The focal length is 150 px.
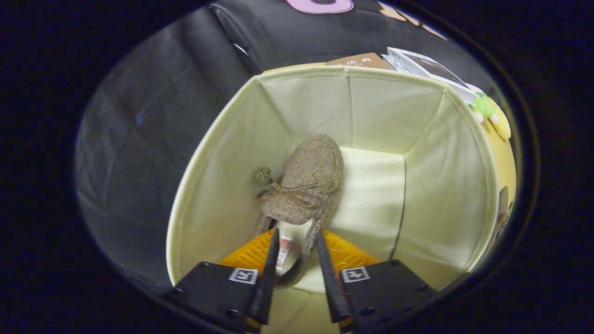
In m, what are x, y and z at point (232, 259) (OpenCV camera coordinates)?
(-0.047, 0.069, 0.081)

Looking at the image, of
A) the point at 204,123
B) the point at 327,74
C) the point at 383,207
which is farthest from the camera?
the point at 204,123

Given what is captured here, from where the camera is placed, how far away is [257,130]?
0.515 feet

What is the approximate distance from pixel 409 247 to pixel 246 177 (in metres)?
0.203

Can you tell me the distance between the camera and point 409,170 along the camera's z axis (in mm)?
168

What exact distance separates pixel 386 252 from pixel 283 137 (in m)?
0.237

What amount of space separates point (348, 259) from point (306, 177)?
102 millimetres

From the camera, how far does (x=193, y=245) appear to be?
0.286 feet

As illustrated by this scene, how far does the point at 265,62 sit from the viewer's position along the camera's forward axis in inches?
22.08

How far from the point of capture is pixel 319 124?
0.628 feet

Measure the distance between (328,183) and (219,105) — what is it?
2.055 feet

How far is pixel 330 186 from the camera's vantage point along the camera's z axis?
151mm

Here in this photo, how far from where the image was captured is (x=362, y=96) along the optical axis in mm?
122

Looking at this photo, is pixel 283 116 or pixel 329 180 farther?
pixel 283 116

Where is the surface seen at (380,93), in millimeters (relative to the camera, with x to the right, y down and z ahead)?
(74, -84, 107)

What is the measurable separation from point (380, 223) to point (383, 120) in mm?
150

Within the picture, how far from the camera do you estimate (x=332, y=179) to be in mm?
153

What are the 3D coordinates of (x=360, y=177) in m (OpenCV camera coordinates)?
(0.085, 0.007, 0.203)

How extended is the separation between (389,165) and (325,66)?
0.168 metres

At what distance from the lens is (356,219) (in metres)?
0.189

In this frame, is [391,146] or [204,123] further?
[204,123]

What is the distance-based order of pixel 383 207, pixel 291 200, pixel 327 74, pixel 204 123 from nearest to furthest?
pixel 327 74 < pixel 291 200 < pixel 383 207 < pixel 204 123
